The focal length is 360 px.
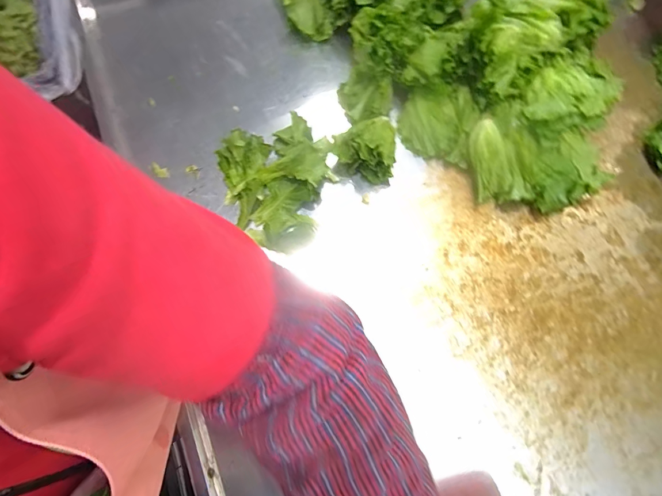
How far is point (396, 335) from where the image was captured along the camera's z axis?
52.5 cm

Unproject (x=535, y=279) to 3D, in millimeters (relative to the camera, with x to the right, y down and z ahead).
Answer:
(303, 47, 530)

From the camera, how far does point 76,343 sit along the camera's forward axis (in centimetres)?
12.0

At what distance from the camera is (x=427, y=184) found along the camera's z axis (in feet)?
1.853

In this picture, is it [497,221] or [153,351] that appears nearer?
[153,351]

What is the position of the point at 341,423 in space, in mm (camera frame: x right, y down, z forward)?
(6, 104, 211)

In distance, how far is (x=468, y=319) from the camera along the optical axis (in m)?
0.516

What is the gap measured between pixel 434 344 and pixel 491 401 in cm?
10.4

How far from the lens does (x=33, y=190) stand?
103mm

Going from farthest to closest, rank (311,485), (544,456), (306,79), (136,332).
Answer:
(306,79) → (544,456) → (311,485) → (136,332)

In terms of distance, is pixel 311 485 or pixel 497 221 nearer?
pixel 311 485

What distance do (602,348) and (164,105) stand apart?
76.8 centimetres

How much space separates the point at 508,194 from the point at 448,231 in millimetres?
97

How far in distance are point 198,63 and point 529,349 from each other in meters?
0.694

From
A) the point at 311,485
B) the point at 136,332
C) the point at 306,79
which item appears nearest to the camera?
the point at 136,332

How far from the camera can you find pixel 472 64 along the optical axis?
0.515m

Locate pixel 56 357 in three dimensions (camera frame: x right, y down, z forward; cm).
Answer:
(-9.3, 3.7, 12.1)

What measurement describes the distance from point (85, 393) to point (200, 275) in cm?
10.8

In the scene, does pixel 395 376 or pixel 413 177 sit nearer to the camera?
pixel 395 376

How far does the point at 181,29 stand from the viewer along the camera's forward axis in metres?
0.633

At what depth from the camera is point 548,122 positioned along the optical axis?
48.2cm

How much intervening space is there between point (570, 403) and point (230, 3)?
0.838 meters

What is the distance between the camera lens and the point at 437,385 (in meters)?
0.502
